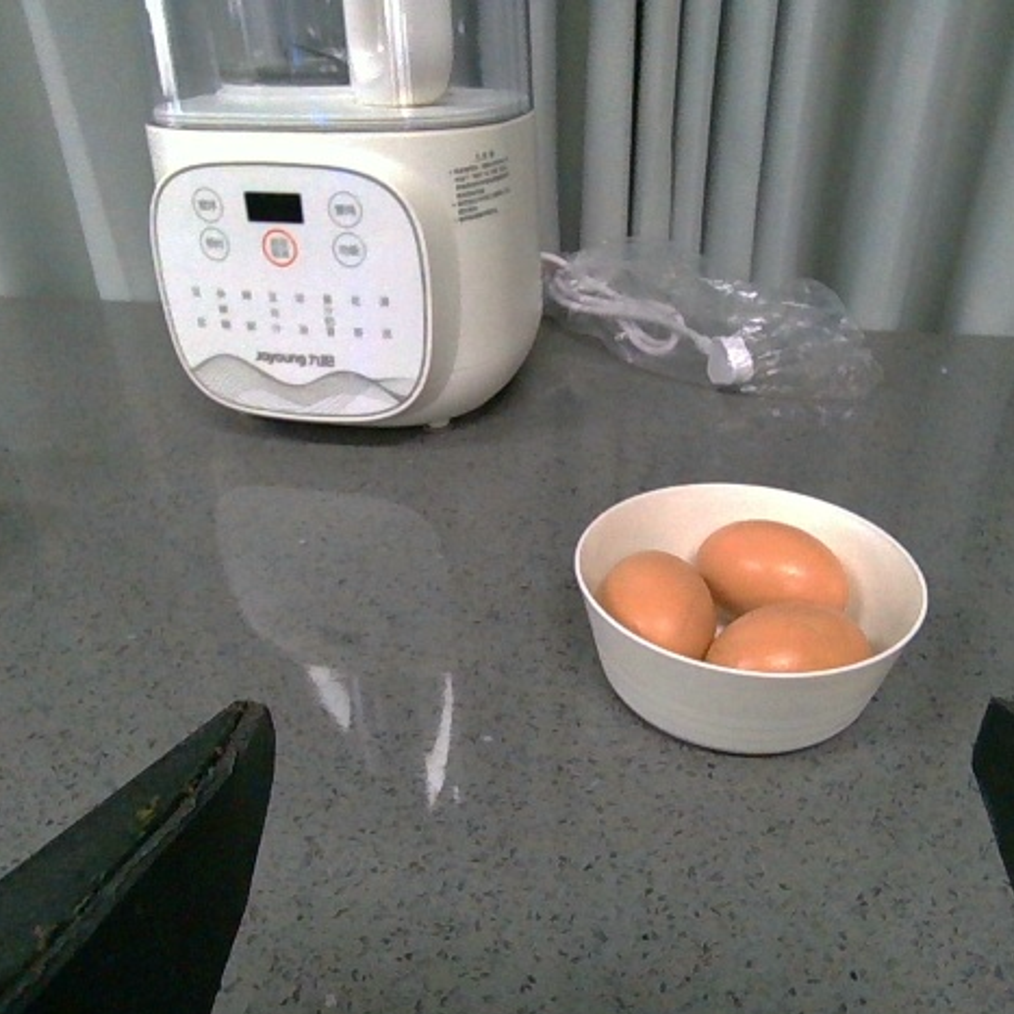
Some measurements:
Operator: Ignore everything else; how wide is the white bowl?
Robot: roughly 0.11 m
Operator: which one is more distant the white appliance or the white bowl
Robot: the white appliance
